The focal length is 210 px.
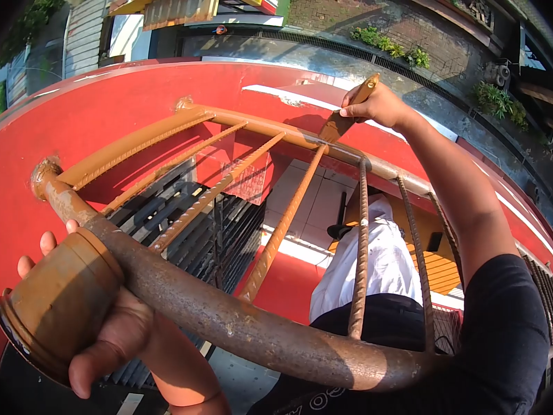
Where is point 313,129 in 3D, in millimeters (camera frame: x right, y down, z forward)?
(98, -209, 539)

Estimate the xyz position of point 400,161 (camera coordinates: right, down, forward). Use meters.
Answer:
(0.338, -0.126, 0.500)

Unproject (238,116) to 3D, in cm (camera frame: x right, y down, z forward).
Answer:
(-9.9, -23.3, 50.5)

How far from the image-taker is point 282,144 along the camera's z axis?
2.003 ft

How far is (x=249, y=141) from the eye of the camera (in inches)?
25.00

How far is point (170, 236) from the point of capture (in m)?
0.19

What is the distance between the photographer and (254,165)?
67.3 cm

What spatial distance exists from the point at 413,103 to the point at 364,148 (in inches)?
194.57

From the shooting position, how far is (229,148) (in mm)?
781

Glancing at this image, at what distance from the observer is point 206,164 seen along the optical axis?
0.73m

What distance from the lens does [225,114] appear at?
50.7cm

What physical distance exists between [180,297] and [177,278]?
17mm

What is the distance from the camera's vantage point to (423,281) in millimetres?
207

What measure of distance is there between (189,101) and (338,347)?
26.09 inches

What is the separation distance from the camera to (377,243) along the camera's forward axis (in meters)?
0.56
